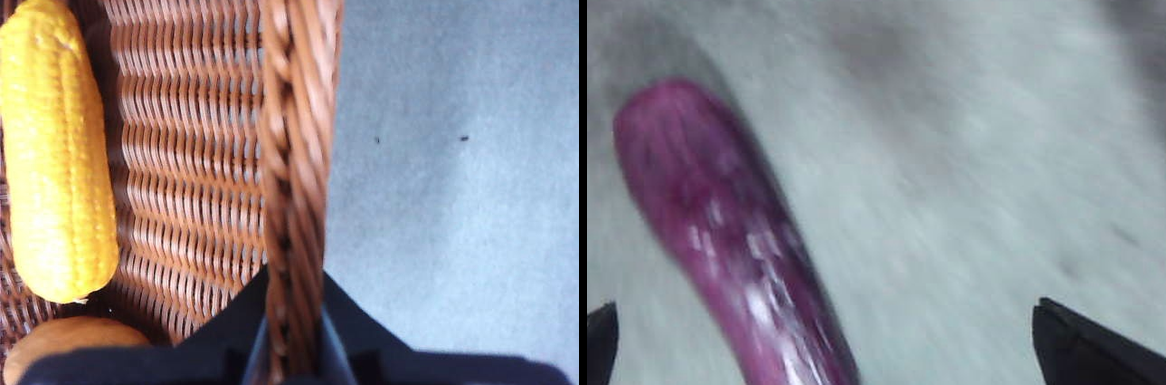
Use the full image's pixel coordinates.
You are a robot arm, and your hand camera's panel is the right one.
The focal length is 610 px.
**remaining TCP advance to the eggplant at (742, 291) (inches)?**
1.6

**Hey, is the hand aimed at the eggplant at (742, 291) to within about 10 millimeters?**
No.

